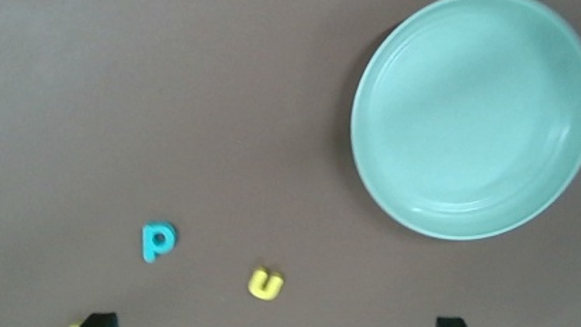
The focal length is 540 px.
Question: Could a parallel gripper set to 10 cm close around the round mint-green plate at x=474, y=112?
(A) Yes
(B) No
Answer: B

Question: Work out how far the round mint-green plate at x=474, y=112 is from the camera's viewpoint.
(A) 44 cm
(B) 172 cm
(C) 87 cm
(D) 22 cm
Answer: A

